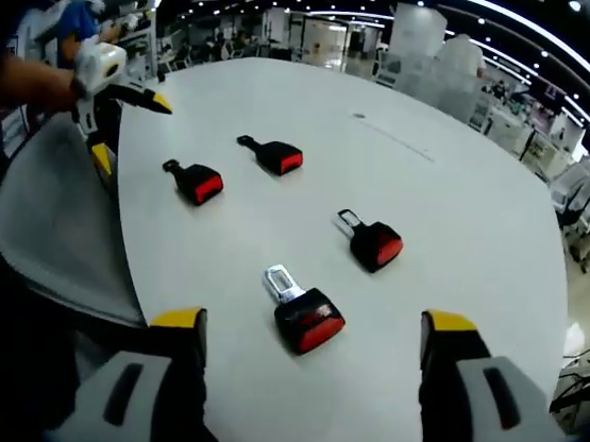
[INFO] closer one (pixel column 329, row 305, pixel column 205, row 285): pixel column 329, row 305
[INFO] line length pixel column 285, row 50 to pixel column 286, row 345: 5.818 meters
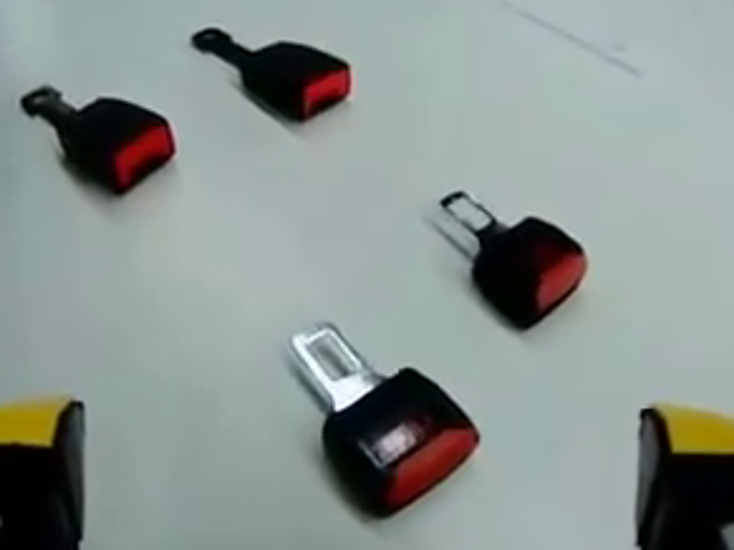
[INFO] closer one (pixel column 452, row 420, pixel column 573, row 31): pixel column 452, row 420
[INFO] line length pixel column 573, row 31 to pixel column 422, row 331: 0.408 meters
